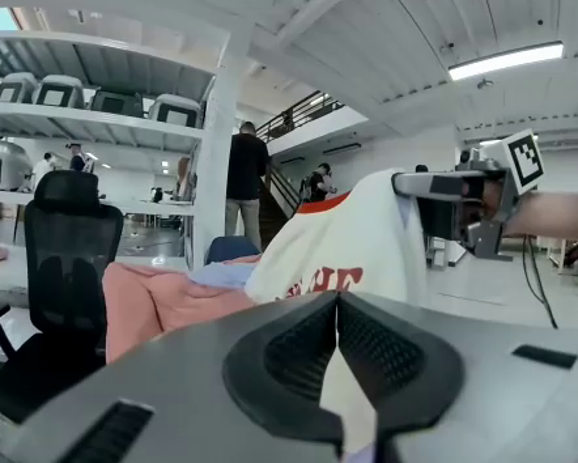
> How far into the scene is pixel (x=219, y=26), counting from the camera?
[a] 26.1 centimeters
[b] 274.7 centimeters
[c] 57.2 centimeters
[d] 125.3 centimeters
[d] 125.3 centimeters
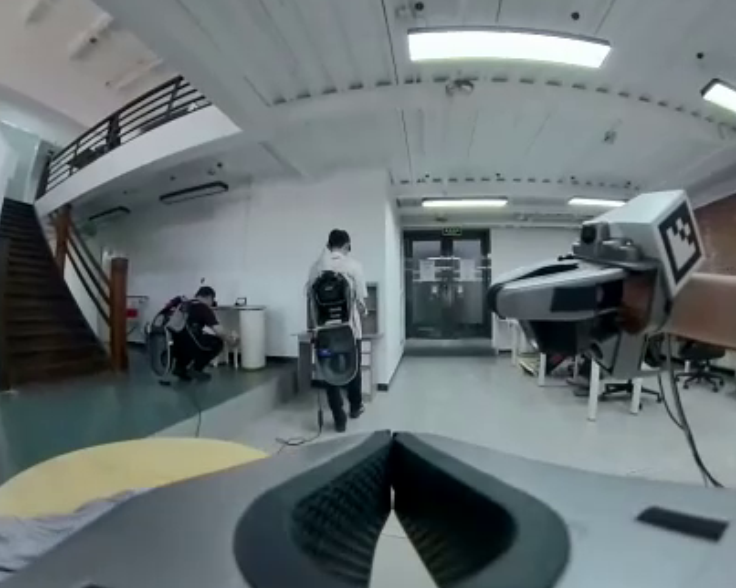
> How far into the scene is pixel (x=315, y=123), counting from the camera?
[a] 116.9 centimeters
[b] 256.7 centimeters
[b] 256.7 centimeters
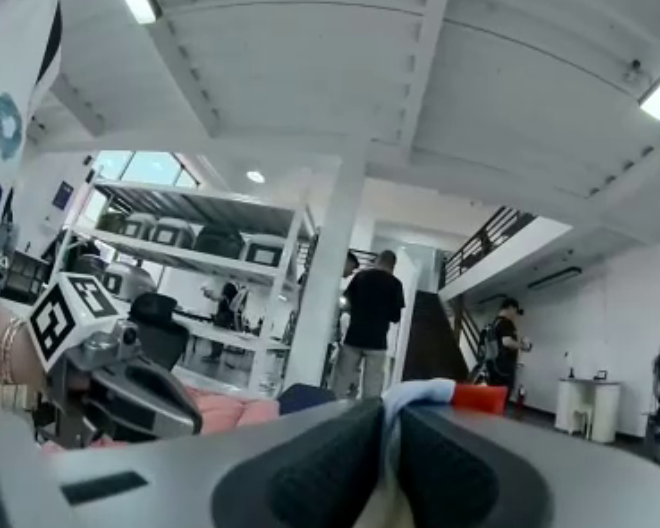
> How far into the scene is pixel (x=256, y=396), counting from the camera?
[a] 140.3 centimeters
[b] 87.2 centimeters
[a] 140.3 centimeters
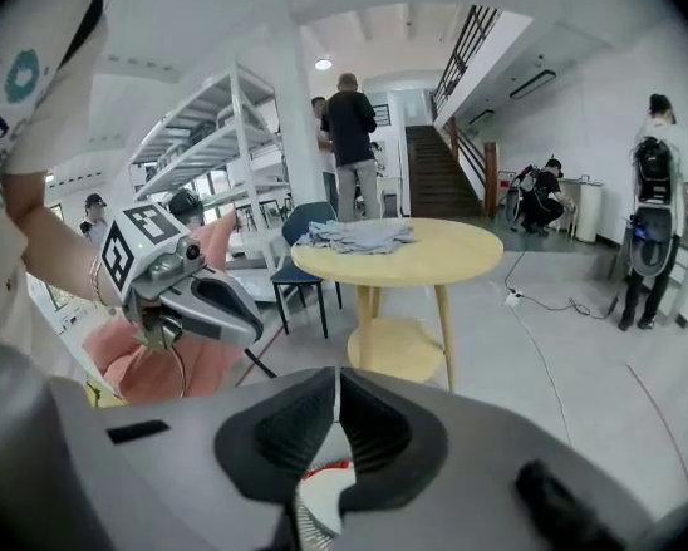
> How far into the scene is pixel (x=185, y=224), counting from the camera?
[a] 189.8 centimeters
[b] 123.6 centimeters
[b] 123.6 centimeters
